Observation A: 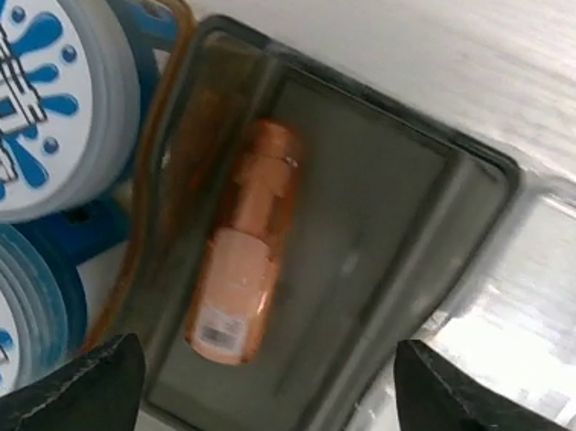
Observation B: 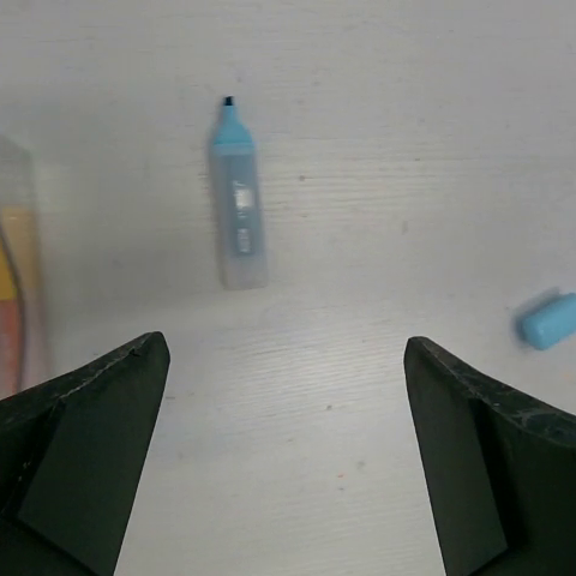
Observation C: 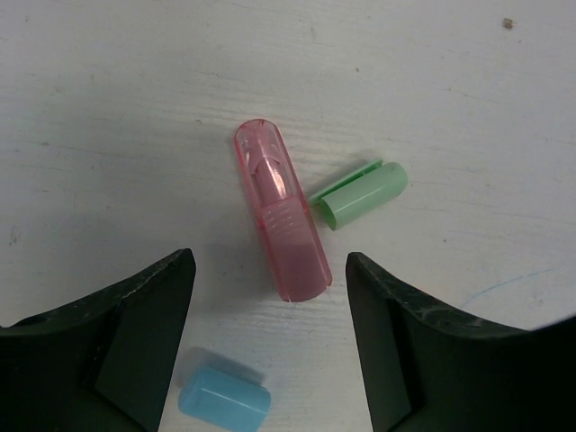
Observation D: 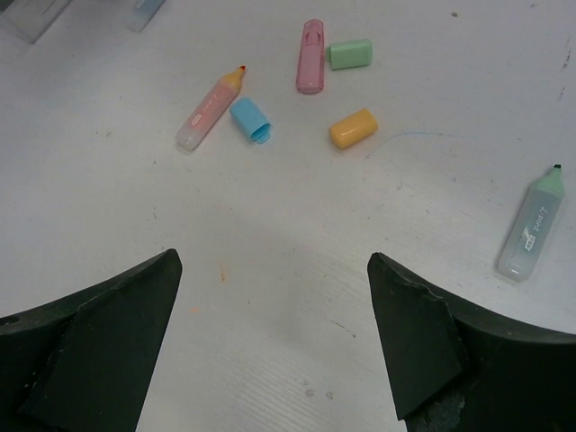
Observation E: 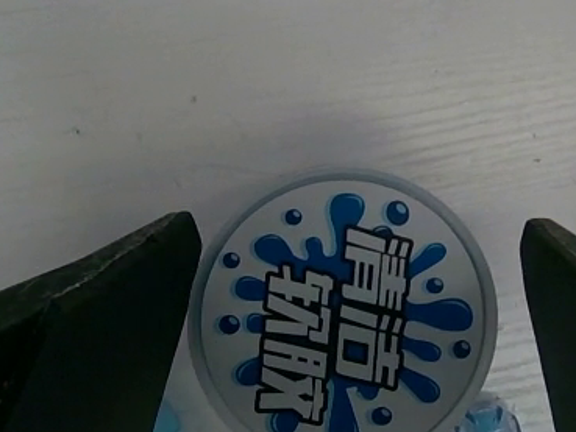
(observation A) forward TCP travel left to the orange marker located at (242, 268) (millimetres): 46
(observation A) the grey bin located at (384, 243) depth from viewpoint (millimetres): 204
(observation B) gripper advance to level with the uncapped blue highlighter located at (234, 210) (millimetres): 111
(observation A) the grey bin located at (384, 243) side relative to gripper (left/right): right
